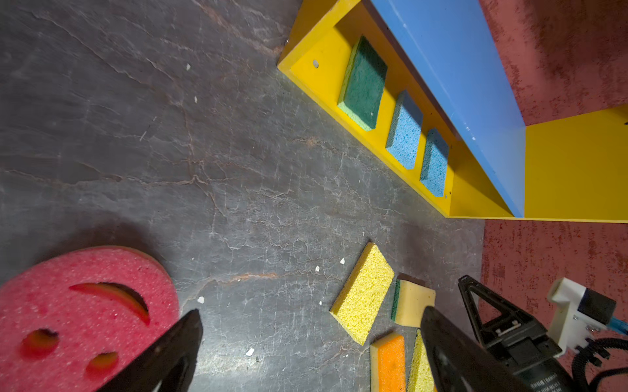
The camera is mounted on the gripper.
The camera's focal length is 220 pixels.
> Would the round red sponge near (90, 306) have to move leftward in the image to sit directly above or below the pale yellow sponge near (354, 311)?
no
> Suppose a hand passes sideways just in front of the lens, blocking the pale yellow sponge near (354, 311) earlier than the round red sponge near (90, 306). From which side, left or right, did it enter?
right
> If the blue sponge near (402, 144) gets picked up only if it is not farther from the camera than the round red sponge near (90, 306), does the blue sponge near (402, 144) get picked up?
no
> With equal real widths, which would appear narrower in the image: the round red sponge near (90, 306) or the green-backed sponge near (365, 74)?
the green-backed sponge
